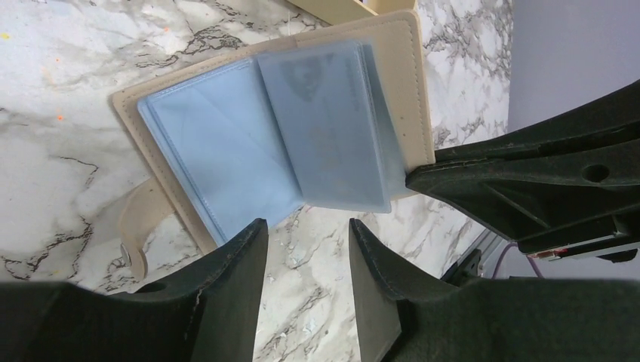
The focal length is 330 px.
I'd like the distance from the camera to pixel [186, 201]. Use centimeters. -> Depth: 17.8 centimeters.
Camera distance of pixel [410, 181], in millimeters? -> The camera is 173 millimeters from pixel [410, 181].
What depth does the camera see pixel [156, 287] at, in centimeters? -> Around 7.3 centimeters.
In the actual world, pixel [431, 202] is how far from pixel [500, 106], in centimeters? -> Roughly 31.6 centimeters in a straight line.
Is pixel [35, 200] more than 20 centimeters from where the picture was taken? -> no
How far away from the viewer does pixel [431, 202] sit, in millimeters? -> The camera is 419 millimeters from pixel [431, 202].
